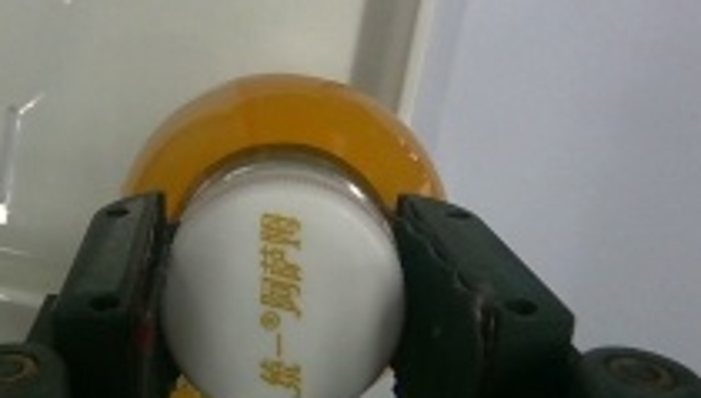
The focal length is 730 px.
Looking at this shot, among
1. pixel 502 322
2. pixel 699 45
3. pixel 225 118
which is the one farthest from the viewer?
pixel 699 45

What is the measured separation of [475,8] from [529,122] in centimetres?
4.4

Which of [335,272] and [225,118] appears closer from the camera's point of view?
[335,272]

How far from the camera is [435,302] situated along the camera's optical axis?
8.9 centimetres

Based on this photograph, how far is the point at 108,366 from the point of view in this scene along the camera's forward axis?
0.07 metres

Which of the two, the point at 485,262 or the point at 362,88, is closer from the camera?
the point at 485,262

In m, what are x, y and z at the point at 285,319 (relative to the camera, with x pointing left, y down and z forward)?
(0.008, 0.015, 0.091)

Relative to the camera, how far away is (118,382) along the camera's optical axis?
2.88 inches

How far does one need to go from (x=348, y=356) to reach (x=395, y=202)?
0.03m

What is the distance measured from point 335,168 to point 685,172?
0.21 m

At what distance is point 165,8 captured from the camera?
9.85 inches

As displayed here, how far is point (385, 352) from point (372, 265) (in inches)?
0.47

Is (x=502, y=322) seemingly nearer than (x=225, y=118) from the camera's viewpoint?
Yes

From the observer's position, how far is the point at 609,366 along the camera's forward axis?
0.08 metres

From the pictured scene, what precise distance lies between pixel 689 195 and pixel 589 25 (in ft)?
0.23

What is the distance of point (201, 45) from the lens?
0.25 m

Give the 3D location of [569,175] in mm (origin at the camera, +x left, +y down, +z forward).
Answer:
(-75, -8, 274)

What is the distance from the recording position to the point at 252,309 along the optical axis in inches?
3.57

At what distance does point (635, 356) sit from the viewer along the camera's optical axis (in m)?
0.08

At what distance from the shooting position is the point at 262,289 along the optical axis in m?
0.09

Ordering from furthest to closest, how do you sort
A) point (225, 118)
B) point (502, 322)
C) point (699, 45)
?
point (699, 45) > point (225, 118) > point (502, 322)

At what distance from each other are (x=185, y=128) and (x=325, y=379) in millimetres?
51

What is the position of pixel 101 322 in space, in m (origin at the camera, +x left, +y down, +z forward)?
(0.026, 0.013, 0.072)
